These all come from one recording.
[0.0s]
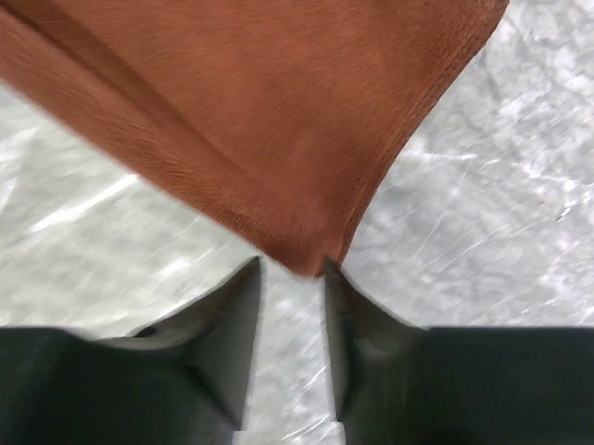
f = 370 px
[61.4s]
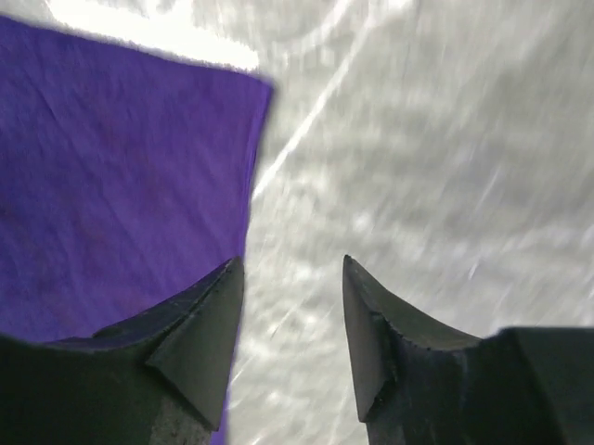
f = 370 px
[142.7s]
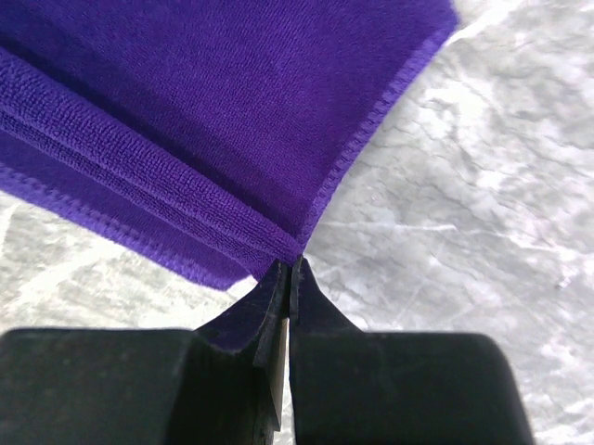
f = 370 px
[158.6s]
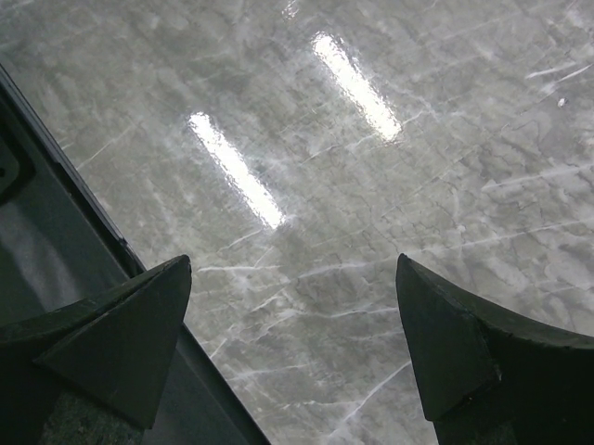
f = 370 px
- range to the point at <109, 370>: 8.9 centimetres.
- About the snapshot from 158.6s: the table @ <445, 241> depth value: 20.7 centimetres.
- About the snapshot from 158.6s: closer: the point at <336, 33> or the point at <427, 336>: The point at <427, 336>.
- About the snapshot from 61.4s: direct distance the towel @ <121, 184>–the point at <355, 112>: 16.0 centimetres.
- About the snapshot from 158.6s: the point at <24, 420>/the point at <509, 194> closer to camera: The point at <24, 420>.
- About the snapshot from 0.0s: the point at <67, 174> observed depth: 16.2 centimetres.
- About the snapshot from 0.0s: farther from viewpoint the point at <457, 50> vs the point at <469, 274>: The point at <469, 274>.
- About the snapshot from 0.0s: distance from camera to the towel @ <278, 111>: 15.4 centimetres.
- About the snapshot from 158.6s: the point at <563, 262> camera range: 19.7 centimetres.
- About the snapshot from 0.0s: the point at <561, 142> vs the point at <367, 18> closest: The point at <367, 18>.
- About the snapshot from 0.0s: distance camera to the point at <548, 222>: 23.0 centimetres.
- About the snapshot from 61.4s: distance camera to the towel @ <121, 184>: 24.1 centimetres.
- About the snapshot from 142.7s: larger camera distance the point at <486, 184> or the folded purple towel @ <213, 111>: The point at <486, 184>.
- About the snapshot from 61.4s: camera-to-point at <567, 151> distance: 23.0 centimetres.
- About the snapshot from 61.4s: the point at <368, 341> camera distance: 8.3 centimetres.
